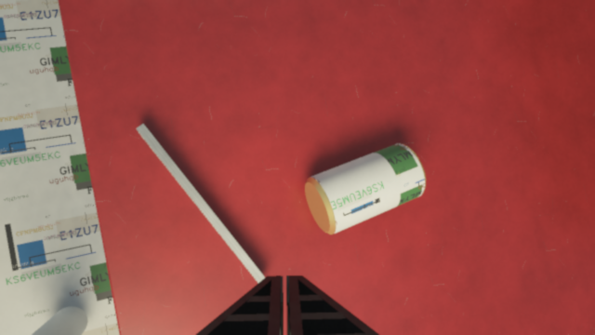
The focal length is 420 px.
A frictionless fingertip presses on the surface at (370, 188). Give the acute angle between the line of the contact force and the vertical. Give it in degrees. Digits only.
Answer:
1
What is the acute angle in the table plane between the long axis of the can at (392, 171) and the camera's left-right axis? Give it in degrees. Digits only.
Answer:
21
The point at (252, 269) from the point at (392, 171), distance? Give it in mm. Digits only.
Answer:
181
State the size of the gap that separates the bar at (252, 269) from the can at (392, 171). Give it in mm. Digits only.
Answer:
80
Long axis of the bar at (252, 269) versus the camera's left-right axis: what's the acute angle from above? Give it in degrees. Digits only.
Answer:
51
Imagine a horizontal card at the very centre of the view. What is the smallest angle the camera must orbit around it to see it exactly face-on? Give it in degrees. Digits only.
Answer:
16
